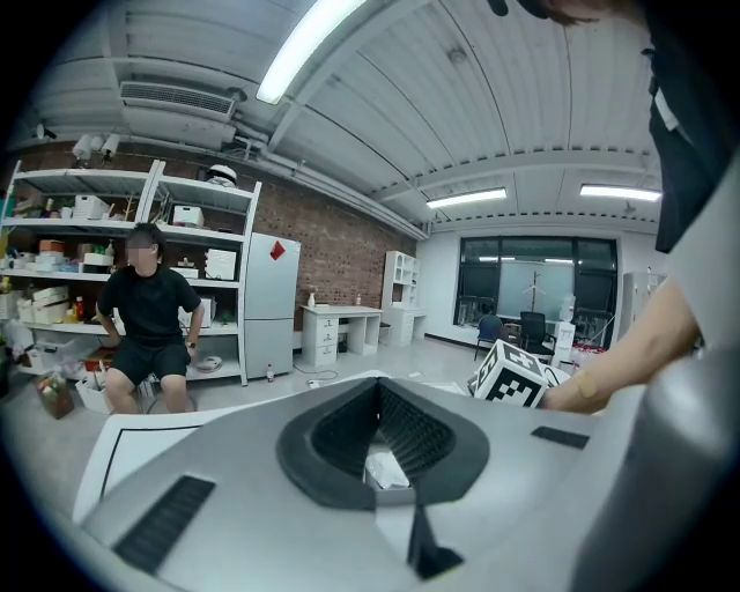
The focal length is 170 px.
Compute the depth of the surface at (457, 200) in camera coordinates. Give it in metres. Roughly is fine.
Answer: 2.2
Distance between the surface at (457, 200) and the surface at (487, 259) please
Give it in metres. Roughly is fine.
Answer: 2.0
How far would I have to move to get from the surface at (511, 281) to the surface at (414, 334) in a straight line? Give it in metres. Roughly is fine.
Answer: 2.6
Of the two, the surface at (468, 360) and the surface at (325, 326), which one is farther back?
Answer: surface at (468, 360)
